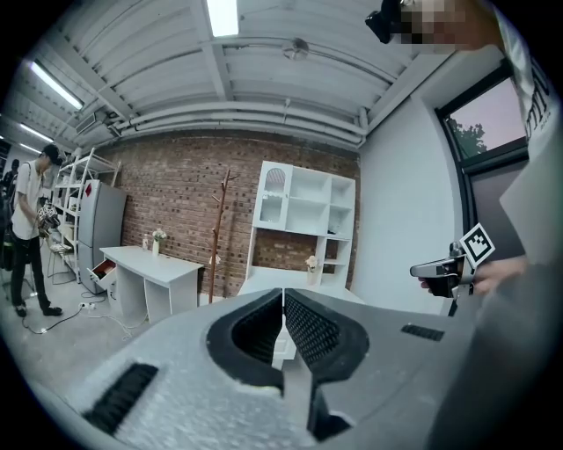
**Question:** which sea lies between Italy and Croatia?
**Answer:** The Adriatic Sea

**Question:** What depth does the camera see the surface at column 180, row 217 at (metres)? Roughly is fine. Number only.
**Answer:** 1.4

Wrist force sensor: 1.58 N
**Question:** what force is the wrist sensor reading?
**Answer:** The wrist force sensor reads 1.58 N.

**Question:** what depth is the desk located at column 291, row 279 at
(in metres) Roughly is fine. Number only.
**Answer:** 1.3

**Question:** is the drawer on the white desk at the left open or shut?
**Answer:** Open

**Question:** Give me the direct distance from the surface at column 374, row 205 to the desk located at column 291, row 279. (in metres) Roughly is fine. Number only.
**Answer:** 1.3

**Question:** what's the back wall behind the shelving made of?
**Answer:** Brown-red brick

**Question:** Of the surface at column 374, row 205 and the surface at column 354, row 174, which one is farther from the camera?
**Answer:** surface at column 354, row 174

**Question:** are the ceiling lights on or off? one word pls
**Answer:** On

